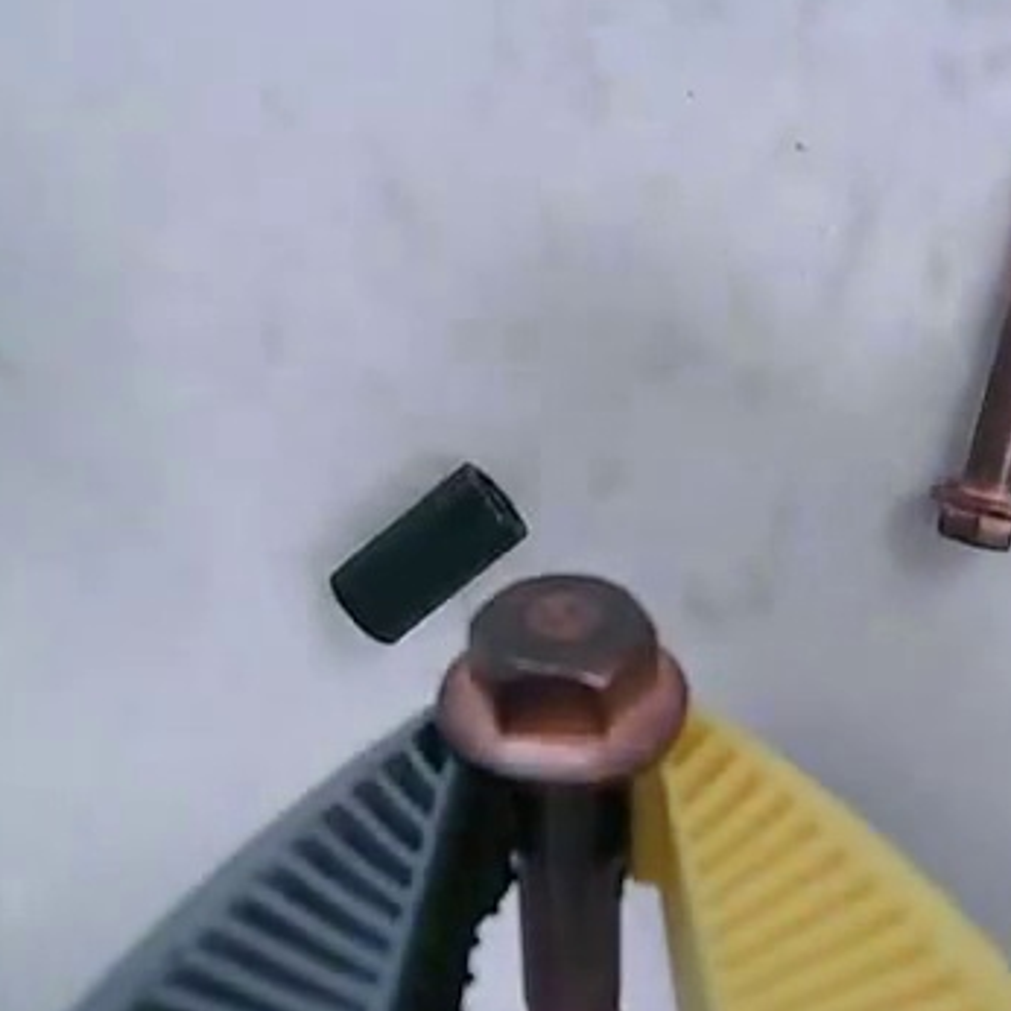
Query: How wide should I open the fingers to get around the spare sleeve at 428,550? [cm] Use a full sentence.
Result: The span of the spare sleeve at 428,550 from edge to edge is 1.7 cm.
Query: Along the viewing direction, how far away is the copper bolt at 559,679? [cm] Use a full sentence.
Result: The copper bolt at 559,679 has a depth from the camera of 11.6 cm.
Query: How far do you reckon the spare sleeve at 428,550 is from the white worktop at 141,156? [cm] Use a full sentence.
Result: The Euclidean distance from the spare sleeve at 428,550 to the white worktop at 141,156 measures 9.0 cm.
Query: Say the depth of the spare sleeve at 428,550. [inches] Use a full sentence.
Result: In this image, the depth of the spare sleeve at 428,550 is roughly 9.6 in.
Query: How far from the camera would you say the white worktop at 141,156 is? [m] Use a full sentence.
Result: The white worktop at 141,156 has a depth from the camera of 0.243 m.
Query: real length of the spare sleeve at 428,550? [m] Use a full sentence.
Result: End to end, the spare sleeve at 428,550 spans about 0.038 m.
